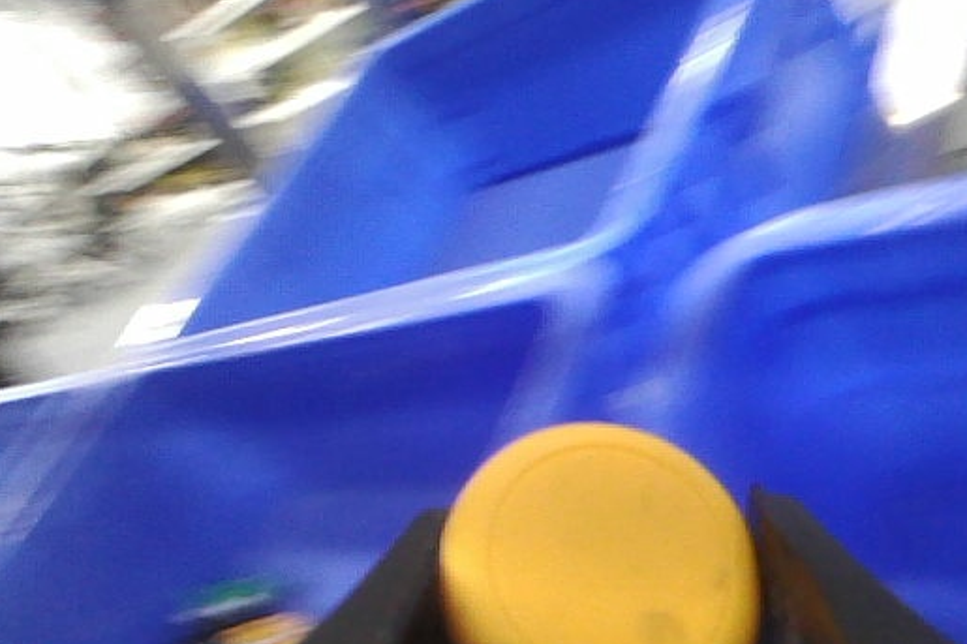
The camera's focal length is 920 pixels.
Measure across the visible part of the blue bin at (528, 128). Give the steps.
Physical size ≈ 46.8 cm
Opposite edges: (209, 291), (830, 9)
Size in pixels = √((830 - 209)² + (291 - 9)²) = 682 px
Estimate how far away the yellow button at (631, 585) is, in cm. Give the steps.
Physical size ≈ 3.4 cm
Opposite edges: (442, 585), (757, 585)
Size in pixels = 757 - 442 = 315 px
Distance from the camera = focal length × physical size / size in pixels = 920 × 3.4 / 315 = 9.9 cm
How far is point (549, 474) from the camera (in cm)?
10.5
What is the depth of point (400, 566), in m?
0.096
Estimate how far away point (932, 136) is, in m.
0.536
